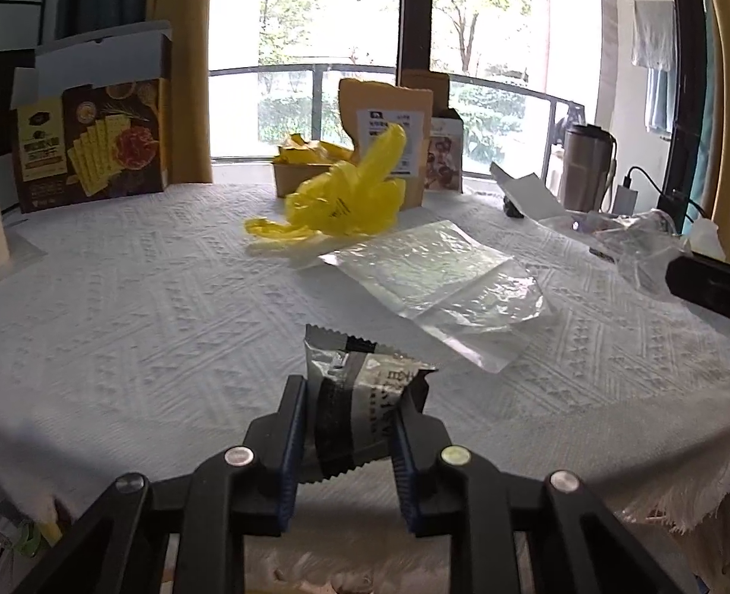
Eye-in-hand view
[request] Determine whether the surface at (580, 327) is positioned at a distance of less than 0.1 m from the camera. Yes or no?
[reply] No.
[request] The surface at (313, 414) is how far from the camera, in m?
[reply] That's 0.11 m.
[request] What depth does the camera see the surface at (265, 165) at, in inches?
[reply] I'd estimate 89 in.
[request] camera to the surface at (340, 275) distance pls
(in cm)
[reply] The camera is 33 cm from the surface at (340, 275).
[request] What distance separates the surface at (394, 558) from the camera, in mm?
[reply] Roughly 135 mm from the viewpoint.
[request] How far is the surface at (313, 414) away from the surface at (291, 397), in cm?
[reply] Estimated: 1 cm.
